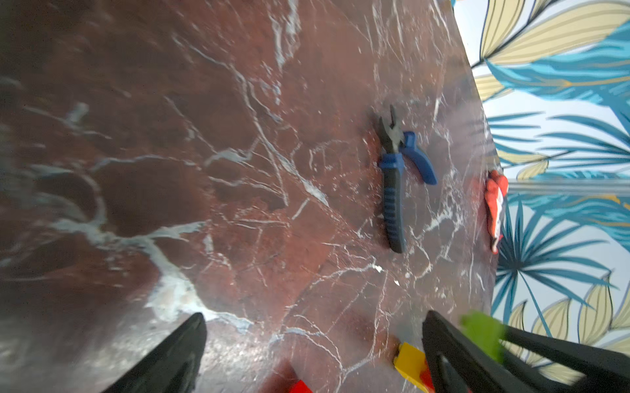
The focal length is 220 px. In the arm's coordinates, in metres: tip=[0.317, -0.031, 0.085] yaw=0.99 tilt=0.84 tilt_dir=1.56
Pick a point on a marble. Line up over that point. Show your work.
Marble: at (191, 186)
Going straight down, the gripper lands at: (242, 273)
Error right in the picture ~ -0.028 m
Error up in the picture ~ 0.054 m
Picture right, in the arm's axes = (cos(yaw), sin(yaw)) = (cos(0.99), sin(0.99)) = (0.549, 0.836)
Picture up, in the arm's axes = (-sin(yaw), cos(yaw)) = (-0.836, 0.549)
Move = error right * picture right + error up * picture up = -0.028 * (0.549, 0.836) + 0.054 * (-0.836, 0.549) = (-0.061, 0.006) m
New position = tip + move = (0.317, -0.031) + (-0.061, 0.006) = (0.256, -0.025) m
Length of the move = sqrt((-0.061)**2 + 0.006**2) = 0.061 m
Lined up before the move (within 0.02 m)? 0.061 >= 0.02, so no
